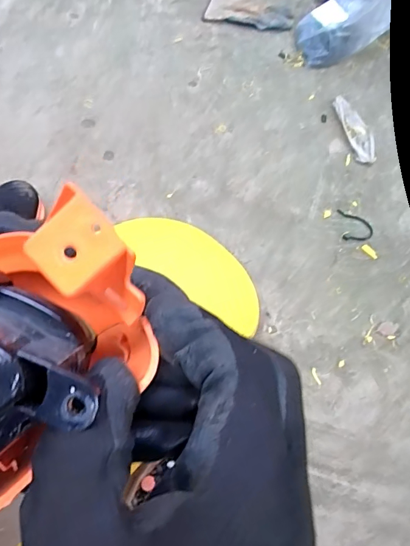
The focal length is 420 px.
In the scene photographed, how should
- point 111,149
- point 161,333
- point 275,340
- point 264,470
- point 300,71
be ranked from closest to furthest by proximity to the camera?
point 264,470, point 161,333, point 275,340, point 111,149, point 300,71

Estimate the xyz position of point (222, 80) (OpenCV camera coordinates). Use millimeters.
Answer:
(38, -409, 885)

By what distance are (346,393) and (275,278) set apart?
0.720 feet

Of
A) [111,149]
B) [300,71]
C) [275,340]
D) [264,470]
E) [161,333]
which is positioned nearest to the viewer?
[264,470]

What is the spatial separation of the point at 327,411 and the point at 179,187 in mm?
474

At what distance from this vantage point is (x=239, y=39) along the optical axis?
94.2 centimetres

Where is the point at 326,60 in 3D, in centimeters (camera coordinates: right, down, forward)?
(26.9, -47.1, 92.4)

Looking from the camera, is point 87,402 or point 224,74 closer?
point 87,402

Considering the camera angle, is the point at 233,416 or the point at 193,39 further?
the point at 193,39

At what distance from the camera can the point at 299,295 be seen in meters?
0.722

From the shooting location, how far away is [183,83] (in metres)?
0.884

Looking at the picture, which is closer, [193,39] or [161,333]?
[161,333]

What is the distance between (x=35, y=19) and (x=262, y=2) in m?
0.522

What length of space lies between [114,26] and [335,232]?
0.666 m

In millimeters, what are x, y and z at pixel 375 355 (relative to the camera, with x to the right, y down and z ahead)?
(281, 136, 687)

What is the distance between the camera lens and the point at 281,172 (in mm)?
818

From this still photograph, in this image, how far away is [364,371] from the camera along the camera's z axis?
67.7cm

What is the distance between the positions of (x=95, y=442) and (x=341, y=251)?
70.2cm

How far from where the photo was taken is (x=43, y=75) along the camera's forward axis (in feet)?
2.970

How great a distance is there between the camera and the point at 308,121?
0.873 meters

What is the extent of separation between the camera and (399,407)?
65.8 centimetres

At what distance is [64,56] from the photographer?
916 mm

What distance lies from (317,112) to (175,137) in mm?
306
